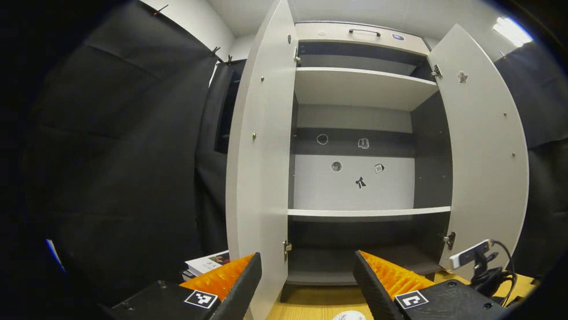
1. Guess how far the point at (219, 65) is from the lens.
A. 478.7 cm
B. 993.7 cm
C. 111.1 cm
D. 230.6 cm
C
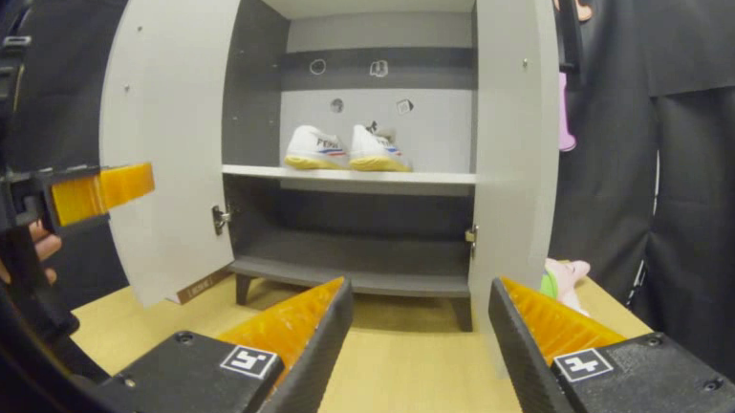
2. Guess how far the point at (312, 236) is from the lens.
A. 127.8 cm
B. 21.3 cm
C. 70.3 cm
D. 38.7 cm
C
